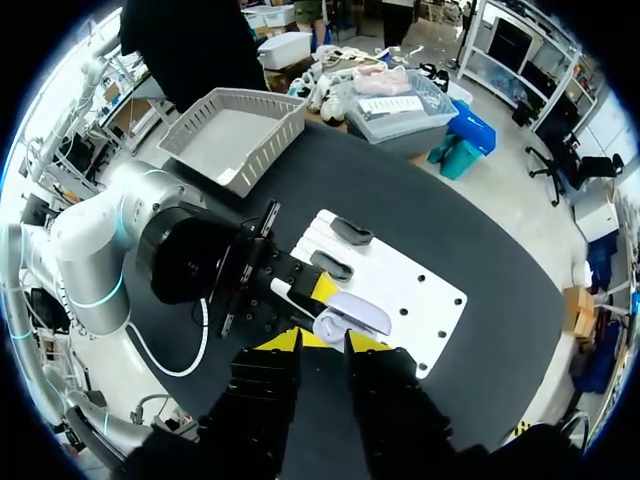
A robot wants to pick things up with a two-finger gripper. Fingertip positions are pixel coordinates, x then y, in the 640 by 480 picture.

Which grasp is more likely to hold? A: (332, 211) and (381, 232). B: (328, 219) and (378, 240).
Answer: B

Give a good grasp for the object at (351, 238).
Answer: [[342, 248], [358, 223]]

